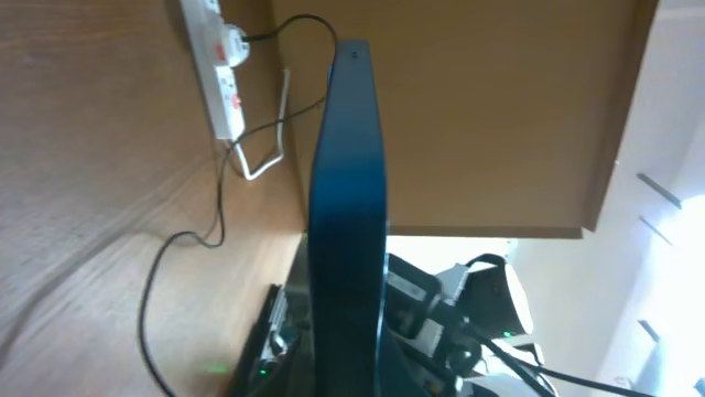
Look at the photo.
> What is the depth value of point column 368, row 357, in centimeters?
The depth is 6.6 cm.
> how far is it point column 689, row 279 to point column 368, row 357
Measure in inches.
Roughly 133.4 in.
